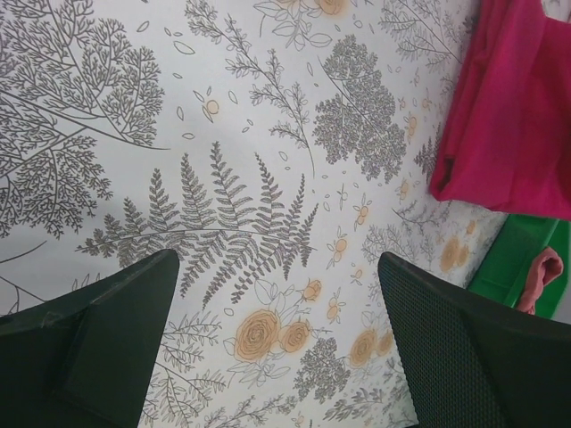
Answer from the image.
Is the pink-red fabric near [504, 152] still farther away than 400 mm along the line the tool tip is pointing?
Answer:
no
In which direction and by how much should the end effector translate sideways to align with the pink-red fabric near [504, 152], in mm?
Answer:
right: 244
